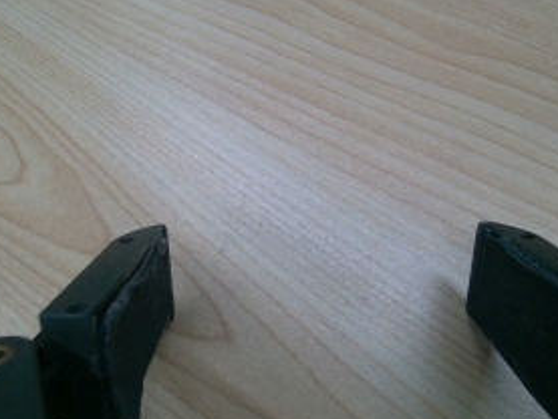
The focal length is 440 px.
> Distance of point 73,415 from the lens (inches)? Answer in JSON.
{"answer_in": 2.5}
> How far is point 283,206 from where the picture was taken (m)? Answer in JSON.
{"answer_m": 0.122}
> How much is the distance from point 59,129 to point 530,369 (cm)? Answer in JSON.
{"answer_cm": 13.8}
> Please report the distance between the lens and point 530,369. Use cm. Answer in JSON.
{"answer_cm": 7.2}
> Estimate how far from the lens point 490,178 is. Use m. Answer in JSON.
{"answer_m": 0.126}
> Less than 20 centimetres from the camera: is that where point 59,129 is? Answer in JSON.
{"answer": true}
